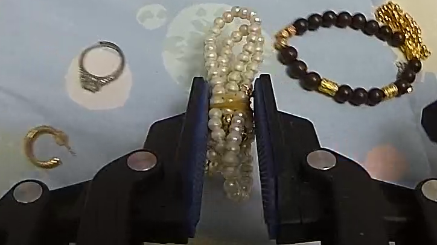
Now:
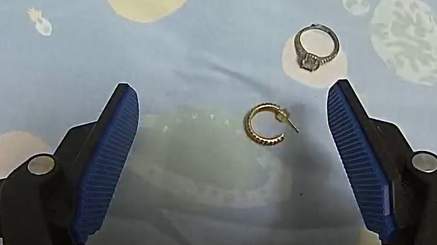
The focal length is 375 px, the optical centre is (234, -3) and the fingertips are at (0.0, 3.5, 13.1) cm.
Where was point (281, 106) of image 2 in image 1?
[59, 129]
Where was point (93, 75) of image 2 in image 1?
out of view
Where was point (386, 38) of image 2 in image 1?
[180, 52]
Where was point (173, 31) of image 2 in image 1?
out of view
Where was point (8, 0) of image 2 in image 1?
out of view
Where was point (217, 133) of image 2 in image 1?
[1, 154]
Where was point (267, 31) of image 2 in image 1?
[55, 51]
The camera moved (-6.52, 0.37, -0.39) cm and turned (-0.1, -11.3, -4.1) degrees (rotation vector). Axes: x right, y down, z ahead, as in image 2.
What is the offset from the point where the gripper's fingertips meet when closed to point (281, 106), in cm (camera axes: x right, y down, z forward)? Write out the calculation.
Same point in image 1: (59, 129)
Lens distortion: too large to triangulate
Depth ≈ 14.6 cm
Right of the camera ≈ 1.9 cm
Down from the camera ≈ 4.4 cm
From the fingertips = (right, down, depth) − fingertips = (1.9, 4.4, 14.6) − (0.0, 3.5, 13.1) = (1.9, 0.9, 1.5) cm
Would the fingertips close on that exact spot? maybe
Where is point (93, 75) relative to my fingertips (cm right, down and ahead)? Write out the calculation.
Same point in image 1: out of view, so can't triangulate
Depth ≈ 15.1 cm
Right of the camera ≈ -6.1 cm
Down from the camera ≈ 3.4 cm
From the fingertips = (right, down, depth) − fingertips = (-6.1, 3.4, 15.1) − (0.0, 3.5, 13.1) = (-6.1, -0.1, 2.0) cm
Would the fingertips close on that exact spot? no
